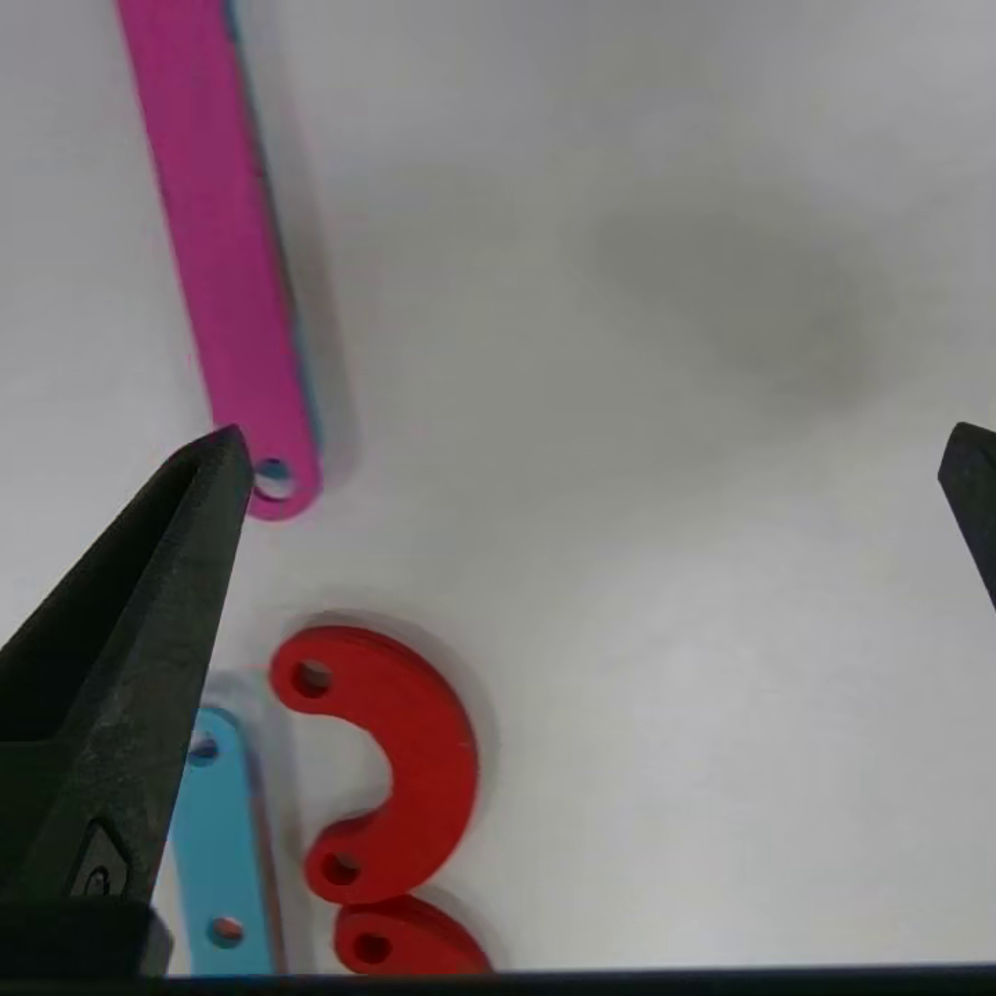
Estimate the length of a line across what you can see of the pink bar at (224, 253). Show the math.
Real size ≈ 2.1 cm
Endpoints: (177, 265), (277, 242)
Size in pixels = √((277 − 177)² + (265 − 242)²) = 103 px
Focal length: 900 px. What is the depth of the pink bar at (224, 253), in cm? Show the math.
Distance = focal length × real size / size in pixels = 900 × 2.1 / 103 = 18.3 cm
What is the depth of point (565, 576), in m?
0.20
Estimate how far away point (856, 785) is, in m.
0.21
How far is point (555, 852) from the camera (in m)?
0.22
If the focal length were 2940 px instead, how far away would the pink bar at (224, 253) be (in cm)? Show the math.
Distance = focal length × real size / size in pixels = 2940 × 2.1 / 103 = 59.9 cm
